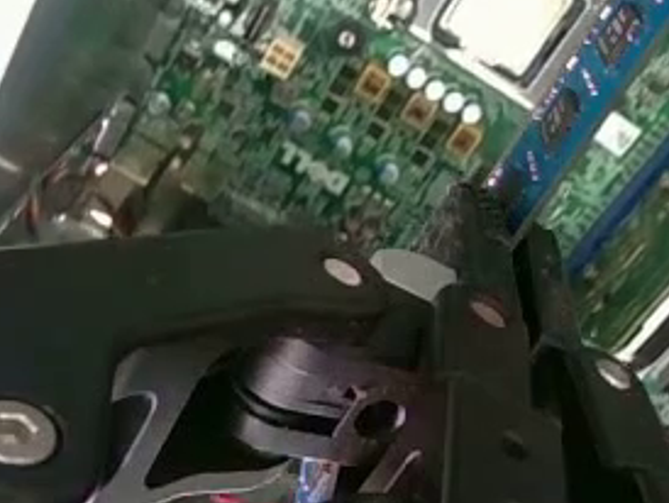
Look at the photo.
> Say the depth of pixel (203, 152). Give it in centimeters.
35.6 cm
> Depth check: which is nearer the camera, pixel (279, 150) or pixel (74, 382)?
Pixel (74, 382)
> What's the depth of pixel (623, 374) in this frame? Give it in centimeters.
12.8 cm
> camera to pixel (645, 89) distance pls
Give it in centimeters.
32.3 cm
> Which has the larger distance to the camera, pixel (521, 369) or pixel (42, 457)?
Pixel (521, 369)
